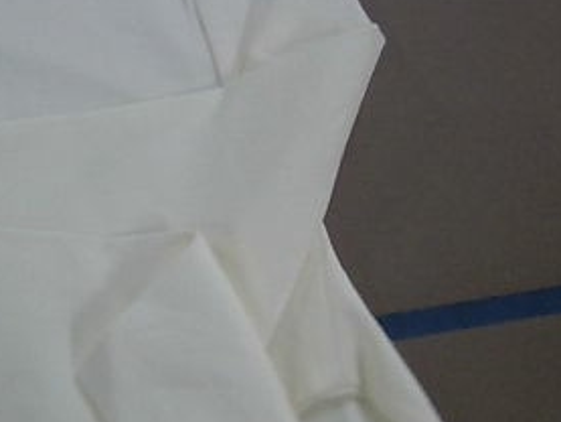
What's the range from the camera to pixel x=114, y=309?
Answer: about 30.9 cm
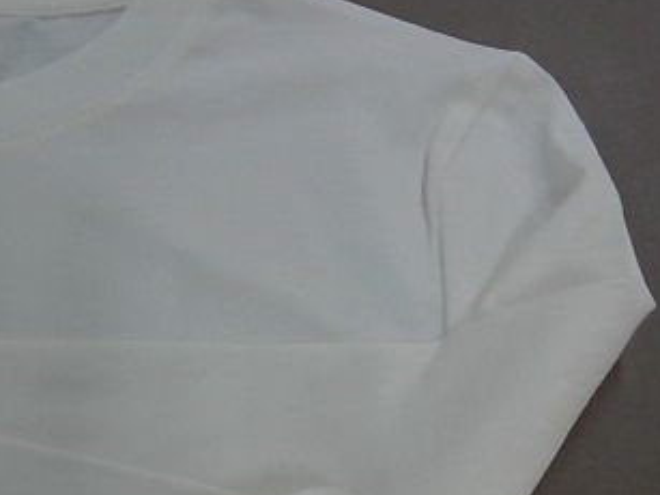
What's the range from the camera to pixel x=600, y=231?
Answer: about 32.4 cm
